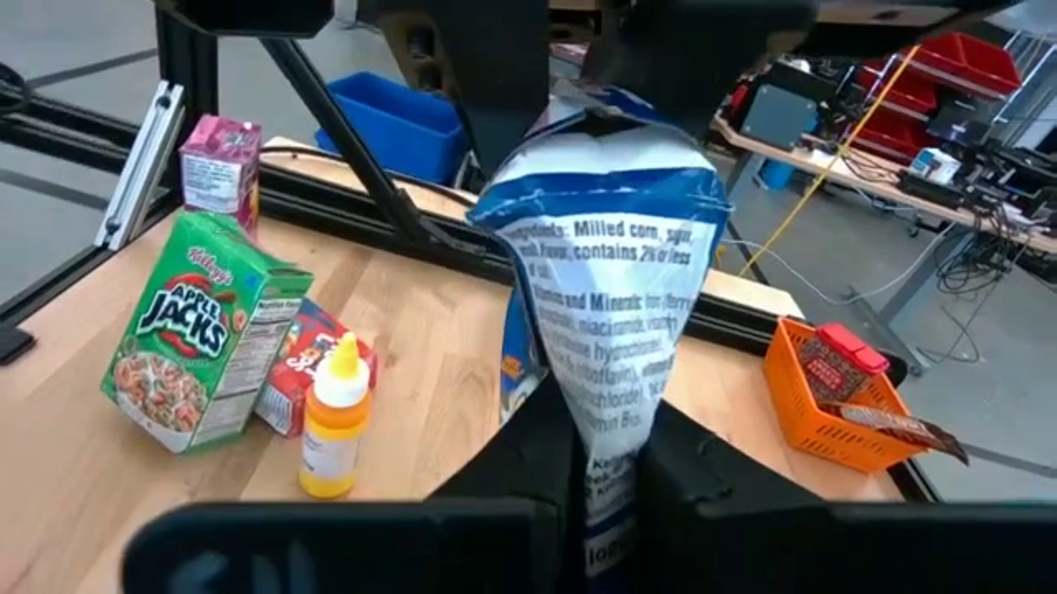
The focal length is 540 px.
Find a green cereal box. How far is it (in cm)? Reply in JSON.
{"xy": [202, 332], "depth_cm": 29.5}
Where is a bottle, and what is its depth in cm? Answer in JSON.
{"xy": [336, 416], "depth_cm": 28.0}
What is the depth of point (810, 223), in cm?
396.8
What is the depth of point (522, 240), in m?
0.084
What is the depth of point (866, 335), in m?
2.772
